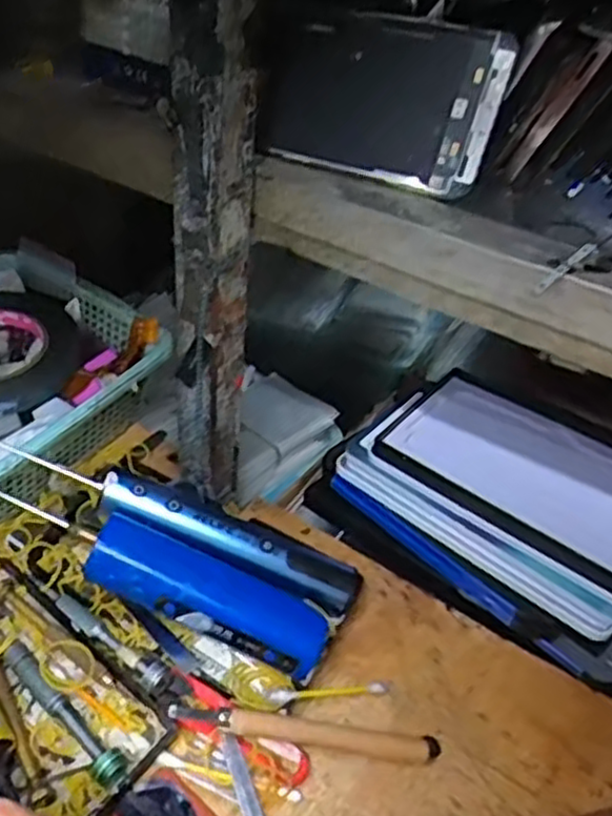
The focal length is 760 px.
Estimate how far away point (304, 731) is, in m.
0.37
